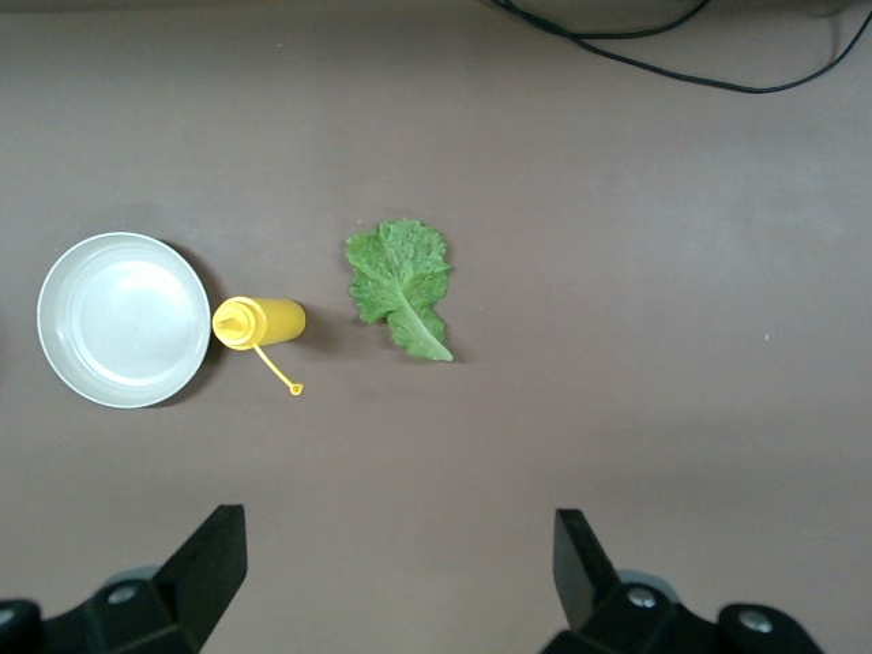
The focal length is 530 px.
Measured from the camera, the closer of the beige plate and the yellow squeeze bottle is the yellow squeeze bottle.
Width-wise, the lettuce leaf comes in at 10.8 cm.
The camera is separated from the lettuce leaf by 57.8 cm.
